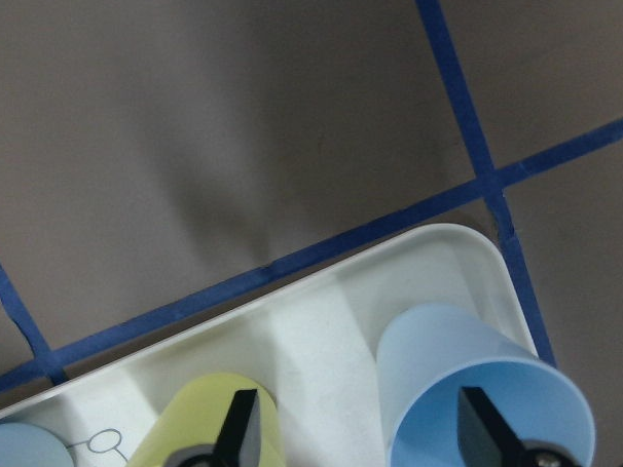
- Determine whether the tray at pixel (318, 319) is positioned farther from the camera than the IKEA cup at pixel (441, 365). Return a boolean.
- True
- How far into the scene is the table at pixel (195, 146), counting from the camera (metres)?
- 0.225 metres
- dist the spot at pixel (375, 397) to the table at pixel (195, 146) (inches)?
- 6.3 inches
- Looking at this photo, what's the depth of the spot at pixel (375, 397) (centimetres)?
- 25.4 centimetres
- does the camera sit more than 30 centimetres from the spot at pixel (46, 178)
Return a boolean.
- False
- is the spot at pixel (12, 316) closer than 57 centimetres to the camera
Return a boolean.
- True
